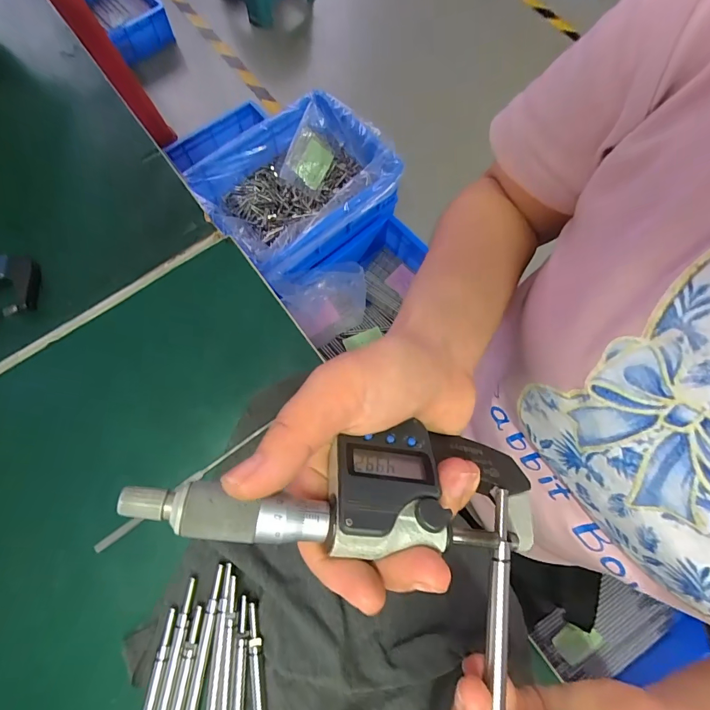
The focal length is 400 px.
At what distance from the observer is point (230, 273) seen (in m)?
0.315

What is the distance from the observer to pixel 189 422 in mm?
283

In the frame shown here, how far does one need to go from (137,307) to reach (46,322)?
70 millimetres

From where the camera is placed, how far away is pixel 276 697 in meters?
0.234

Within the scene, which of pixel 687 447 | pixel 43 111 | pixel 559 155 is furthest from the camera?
pixel 43 111

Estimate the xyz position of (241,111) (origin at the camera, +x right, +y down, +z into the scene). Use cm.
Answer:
(-30.2, -64.8, 106.2)

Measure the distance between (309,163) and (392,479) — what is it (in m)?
0.853

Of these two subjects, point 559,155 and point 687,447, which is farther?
point 559,155

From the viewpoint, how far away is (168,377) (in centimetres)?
29.3

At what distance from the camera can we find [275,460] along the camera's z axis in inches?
5.34

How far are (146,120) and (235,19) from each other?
0.487 m

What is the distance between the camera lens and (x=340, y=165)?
3.022 feet

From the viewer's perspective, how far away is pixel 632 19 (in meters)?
0.159

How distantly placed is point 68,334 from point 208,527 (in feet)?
0.790

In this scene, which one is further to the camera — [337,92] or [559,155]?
[337,92]

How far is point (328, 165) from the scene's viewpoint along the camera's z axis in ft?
2.870

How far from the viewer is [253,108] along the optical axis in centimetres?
108.1

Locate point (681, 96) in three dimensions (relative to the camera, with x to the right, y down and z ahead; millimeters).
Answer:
(123, -97, 150)

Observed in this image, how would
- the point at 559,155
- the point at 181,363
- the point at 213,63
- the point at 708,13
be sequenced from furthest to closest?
the point at 213,63, the point at 181,363, the point at 559,155, the point at 708,13

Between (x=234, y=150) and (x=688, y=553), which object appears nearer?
(x=688, y=553)

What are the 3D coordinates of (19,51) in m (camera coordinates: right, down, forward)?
(-0.317, -0.287, 0.377)

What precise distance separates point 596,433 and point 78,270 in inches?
14.88

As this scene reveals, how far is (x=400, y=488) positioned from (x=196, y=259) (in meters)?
0.248
